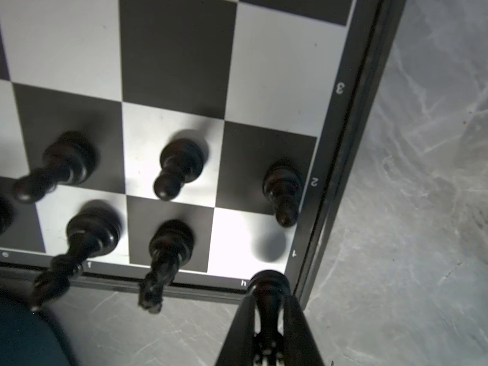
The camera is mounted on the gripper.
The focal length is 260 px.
How wide do my fingers need to spread to hold the empty corner square?
35 millimeters
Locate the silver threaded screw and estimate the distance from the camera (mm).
I don't see a silver threaded screw.
please estimate depth for the black rook
99 millimeters
